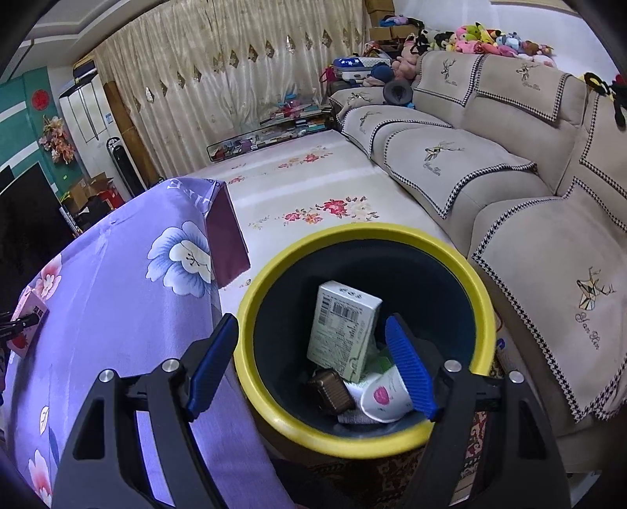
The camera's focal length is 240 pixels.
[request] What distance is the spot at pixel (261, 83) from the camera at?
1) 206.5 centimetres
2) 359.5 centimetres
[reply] 1
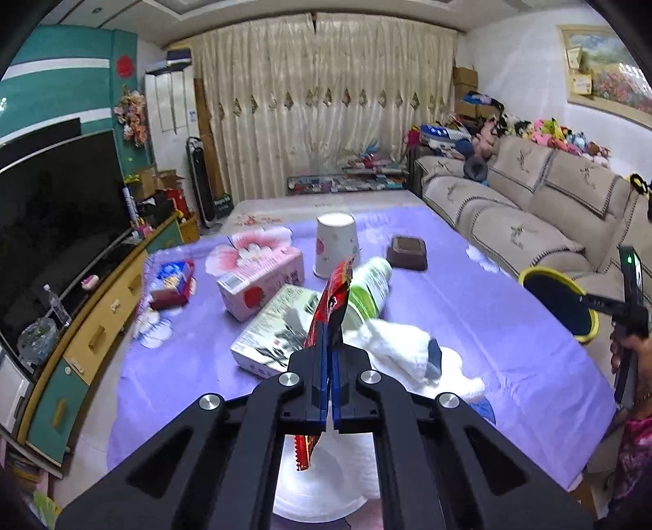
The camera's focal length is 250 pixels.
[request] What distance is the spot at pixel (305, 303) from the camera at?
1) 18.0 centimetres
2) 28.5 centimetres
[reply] 2
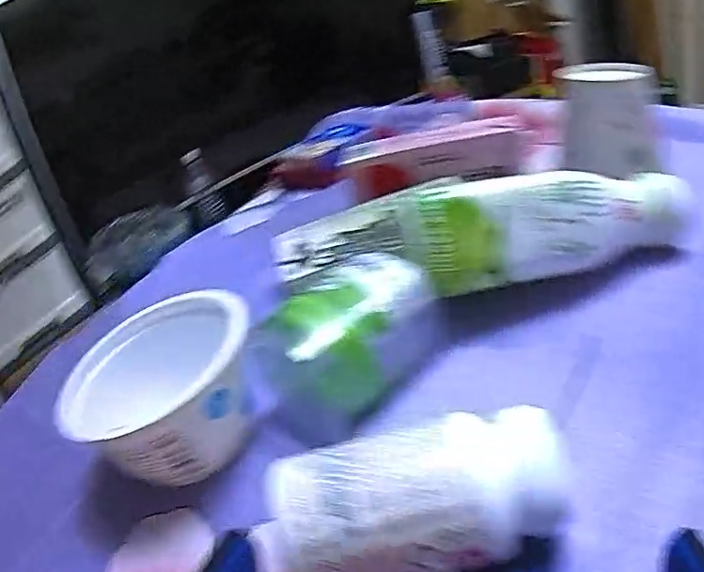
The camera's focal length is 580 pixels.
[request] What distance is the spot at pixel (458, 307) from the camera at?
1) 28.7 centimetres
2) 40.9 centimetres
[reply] 1
